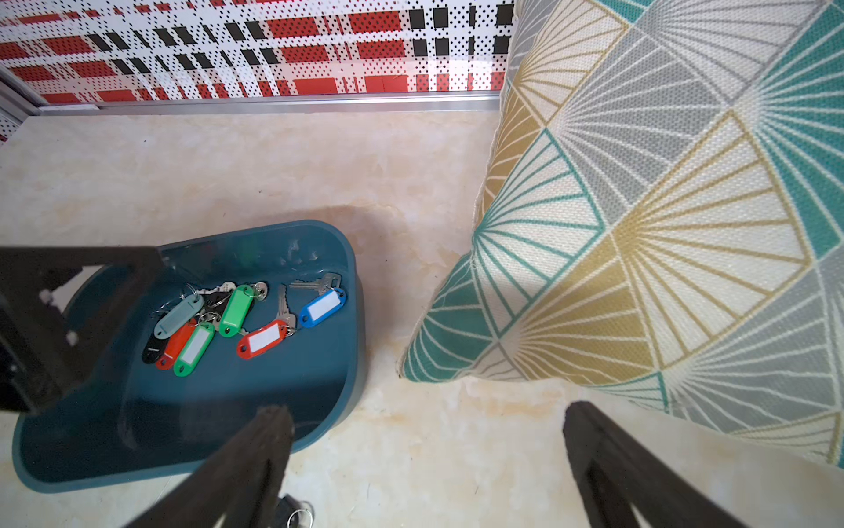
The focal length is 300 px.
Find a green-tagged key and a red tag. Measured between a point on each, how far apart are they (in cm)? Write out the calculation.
Green-tagged key: at (238, 305), depth ≈ 29.3 cm
Red tag: at (265, 338), depth ≈ 28.0 cm
Gap across the image ≈ 4.3 cm
Depth gap = 29.3 - 28.0 = 1.3 cm
Total distance = √(gap across the image² + depth gap²) = √(4.3² + 1.3²) = 4.5 cm
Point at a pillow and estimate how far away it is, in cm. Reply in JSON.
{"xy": [649, 276], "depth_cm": 14.0}
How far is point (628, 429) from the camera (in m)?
0.23
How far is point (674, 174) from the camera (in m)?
0.14
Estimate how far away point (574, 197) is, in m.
0.15
